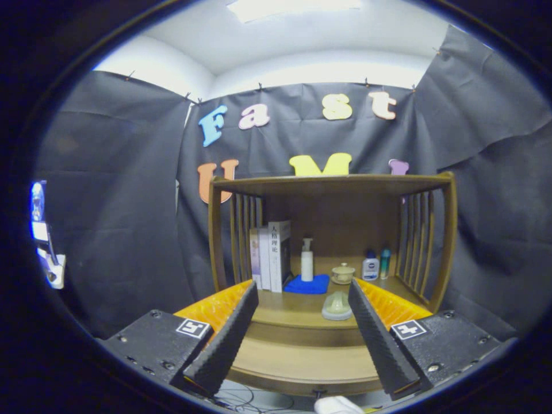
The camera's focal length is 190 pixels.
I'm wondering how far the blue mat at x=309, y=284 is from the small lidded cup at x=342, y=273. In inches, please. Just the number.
4.9

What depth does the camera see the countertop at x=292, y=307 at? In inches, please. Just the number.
17.2

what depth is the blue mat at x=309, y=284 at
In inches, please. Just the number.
22.6

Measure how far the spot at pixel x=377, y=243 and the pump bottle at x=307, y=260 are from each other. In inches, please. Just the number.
10.6

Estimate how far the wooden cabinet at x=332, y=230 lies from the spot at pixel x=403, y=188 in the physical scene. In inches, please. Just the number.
12.7

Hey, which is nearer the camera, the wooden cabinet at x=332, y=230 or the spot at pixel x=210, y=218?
spot at pixel x=210, y=218

